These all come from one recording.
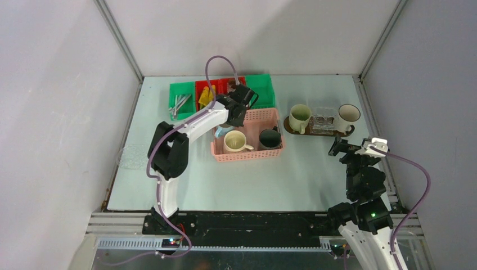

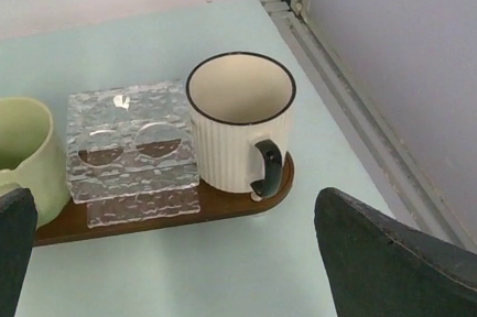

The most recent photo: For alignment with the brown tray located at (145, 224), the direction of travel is left.
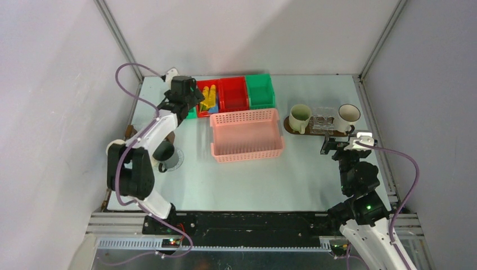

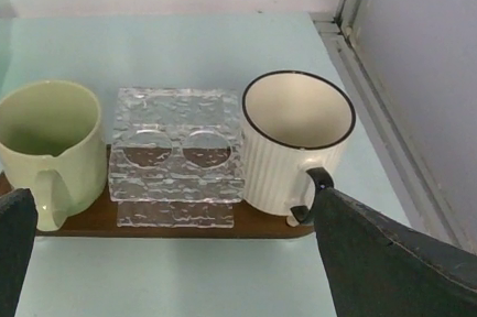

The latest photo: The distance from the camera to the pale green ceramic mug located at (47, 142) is 16.8 in.
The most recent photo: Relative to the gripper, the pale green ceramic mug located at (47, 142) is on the left.
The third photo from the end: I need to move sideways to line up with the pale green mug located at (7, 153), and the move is 6.0 in to the left.
